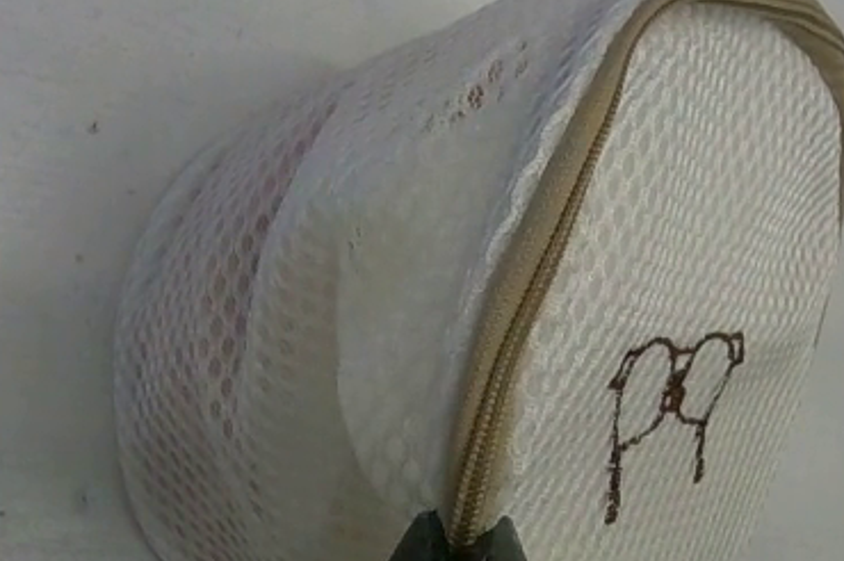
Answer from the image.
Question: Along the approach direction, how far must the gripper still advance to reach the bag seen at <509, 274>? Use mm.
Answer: The bag seen at <509, 274> is 21mm ahead.

